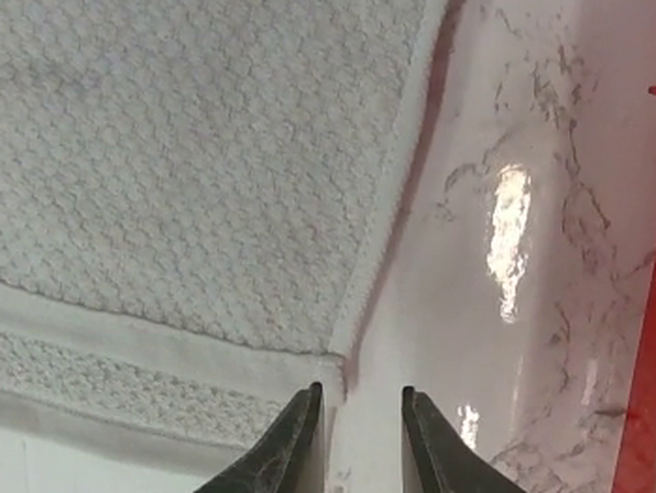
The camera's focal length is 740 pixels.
[request] Along the viewing direction, how far away is point 576,377?
[reply] 18.8 cm
[request] Now find how far point 546,154 is from point 411,450.
[reply] 9.3 cm
[request] What's the depth of point 149,465 in this frame?
[reply] 20.9 cm
[request] Who's farther from the camera here, point 150,364 or point 411,450?
[reply] Point 150,364
[request] Tell me the distance between point 149,465 and point 576,377.
[reply] 12.2 cm
